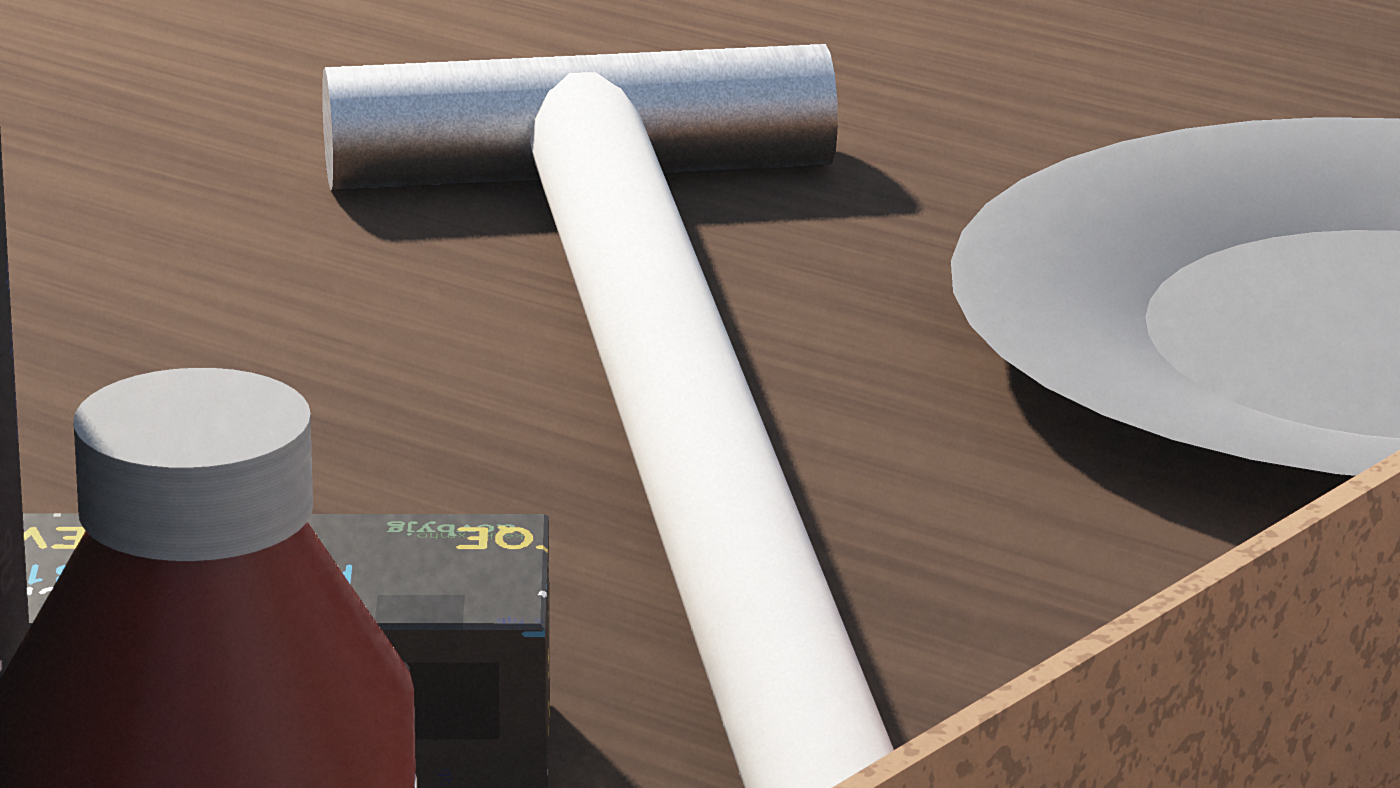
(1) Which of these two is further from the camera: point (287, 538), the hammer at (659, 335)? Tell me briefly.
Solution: The hammer at (659, 335), I'd say.
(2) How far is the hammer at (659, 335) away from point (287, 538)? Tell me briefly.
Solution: They're about 29.1 cm apart.
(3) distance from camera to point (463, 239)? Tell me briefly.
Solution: About 98.1 cm.
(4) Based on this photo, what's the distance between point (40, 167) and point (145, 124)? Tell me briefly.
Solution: Just about 3.3 cm.
